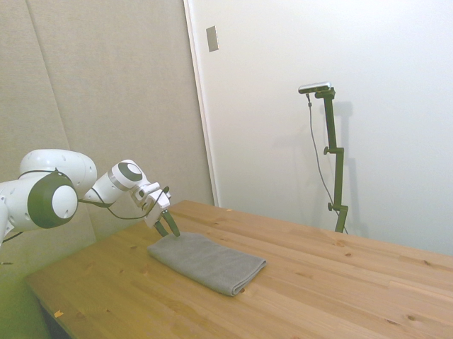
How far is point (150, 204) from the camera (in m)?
1.003
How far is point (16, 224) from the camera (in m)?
0.547
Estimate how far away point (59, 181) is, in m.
0.574
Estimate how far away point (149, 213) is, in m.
1.030
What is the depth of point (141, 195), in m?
0.985
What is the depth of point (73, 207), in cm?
60.0
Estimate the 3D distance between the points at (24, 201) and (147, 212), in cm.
53.0
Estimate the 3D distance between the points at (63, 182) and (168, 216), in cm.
43.7
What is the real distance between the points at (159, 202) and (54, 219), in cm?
40.6
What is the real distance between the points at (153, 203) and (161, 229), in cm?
12.3
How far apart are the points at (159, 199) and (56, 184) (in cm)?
41.0
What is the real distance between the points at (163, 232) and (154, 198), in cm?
16.4
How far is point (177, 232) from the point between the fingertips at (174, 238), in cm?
4.8
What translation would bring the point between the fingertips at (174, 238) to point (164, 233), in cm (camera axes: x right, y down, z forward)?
-4.4, -0.9, 3.7
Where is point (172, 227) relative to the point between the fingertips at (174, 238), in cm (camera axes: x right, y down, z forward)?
0.0, -4.6, -3.7
